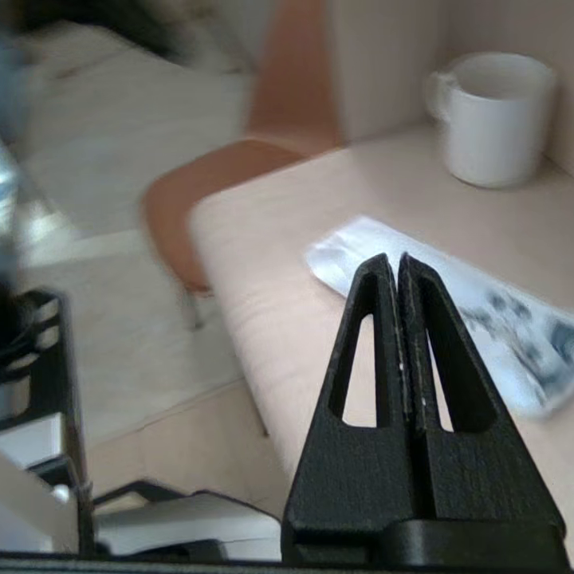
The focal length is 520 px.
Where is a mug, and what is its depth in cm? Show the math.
Position in the image: (495, 134)
Edge pixels: (475, 185), (496, 52)
Size in the image = sqrt((496 - 475)**2 + (185 - 52)**2) = 135 px
True size ~ 12.6 cm
Distance from the camera = focal length * true size / size in the image = 520 * 12.6 / 135 = 48.5 cm
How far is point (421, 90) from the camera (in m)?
0.575
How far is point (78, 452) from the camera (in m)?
0.562
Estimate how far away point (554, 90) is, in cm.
47.3
